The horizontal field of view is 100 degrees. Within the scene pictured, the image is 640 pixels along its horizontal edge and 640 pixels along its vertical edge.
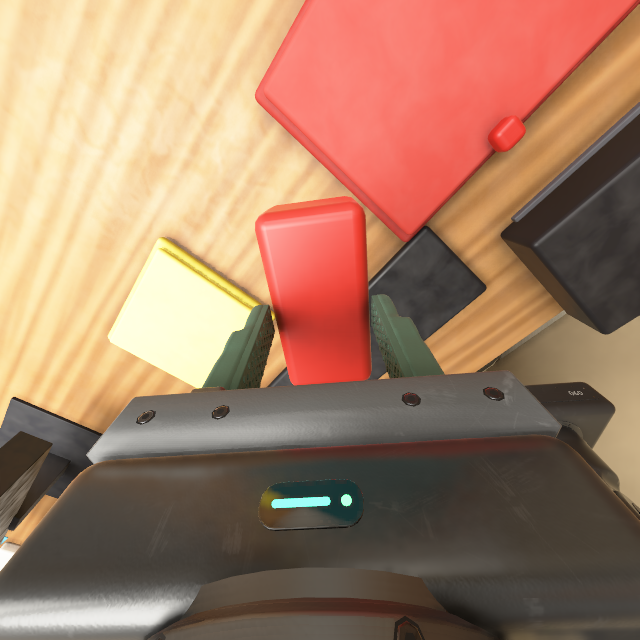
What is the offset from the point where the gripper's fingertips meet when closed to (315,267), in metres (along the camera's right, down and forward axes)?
(-0.003, -0.025, -0.017)

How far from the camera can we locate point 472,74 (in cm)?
29.7

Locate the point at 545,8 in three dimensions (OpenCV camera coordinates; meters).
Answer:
(0.230, -0.318, 0.272)

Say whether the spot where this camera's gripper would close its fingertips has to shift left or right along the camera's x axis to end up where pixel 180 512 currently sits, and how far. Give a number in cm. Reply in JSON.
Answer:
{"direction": "left", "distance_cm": 2.7}

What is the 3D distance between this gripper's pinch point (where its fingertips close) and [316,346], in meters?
0.023

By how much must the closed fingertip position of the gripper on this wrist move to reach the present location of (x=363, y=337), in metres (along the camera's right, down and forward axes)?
(0.027, 0.015, 0.005)

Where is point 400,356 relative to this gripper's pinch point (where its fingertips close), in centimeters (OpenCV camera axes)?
(3.1, 1.8, -5.9)

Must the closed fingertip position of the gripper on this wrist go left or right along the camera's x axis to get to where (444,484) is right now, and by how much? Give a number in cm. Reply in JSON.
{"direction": "right", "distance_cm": 2.2}

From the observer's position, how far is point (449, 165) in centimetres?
33.9

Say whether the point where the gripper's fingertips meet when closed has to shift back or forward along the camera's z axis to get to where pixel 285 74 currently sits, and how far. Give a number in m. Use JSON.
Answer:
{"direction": "forward", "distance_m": 0.134}

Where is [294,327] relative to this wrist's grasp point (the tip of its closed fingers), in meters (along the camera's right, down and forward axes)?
(-0.017, 0.008, 0.001)

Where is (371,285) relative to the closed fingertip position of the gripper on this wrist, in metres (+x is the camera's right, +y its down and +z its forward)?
(0.084, -0.053, 0.274)

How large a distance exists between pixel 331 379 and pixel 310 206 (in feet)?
0.366

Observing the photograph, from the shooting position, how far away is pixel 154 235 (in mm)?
419

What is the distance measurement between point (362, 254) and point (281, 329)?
6.7 centimetres

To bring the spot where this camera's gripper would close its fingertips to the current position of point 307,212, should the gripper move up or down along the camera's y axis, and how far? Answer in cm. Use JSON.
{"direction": "up", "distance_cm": 5.1}

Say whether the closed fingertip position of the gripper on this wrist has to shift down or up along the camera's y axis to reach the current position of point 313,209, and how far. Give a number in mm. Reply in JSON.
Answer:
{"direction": "up", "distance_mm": 53}

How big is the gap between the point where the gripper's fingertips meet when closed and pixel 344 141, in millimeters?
273

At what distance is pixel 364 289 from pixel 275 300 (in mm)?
53

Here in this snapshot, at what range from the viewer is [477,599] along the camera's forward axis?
0.124ft
